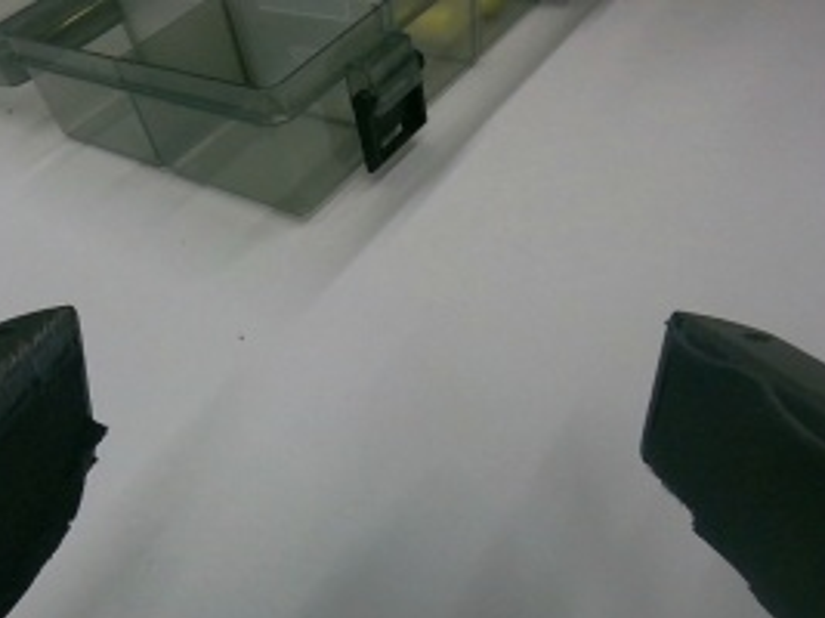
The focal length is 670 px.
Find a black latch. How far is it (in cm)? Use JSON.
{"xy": [387, 91], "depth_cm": 18.5}
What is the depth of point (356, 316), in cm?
17.0
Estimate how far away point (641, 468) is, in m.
0.13
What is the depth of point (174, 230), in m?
0.21
